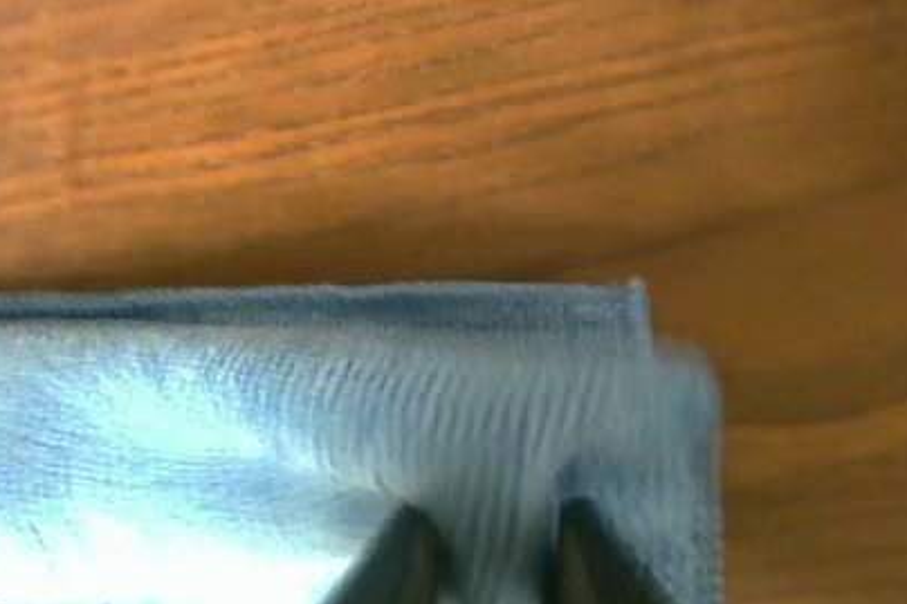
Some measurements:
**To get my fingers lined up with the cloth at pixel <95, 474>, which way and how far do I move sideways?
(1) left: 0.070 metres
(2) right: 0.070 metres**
1

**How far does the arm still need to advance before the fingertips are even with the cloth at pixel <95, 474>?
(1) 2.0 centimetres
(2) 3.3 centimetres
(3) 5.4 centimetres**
2

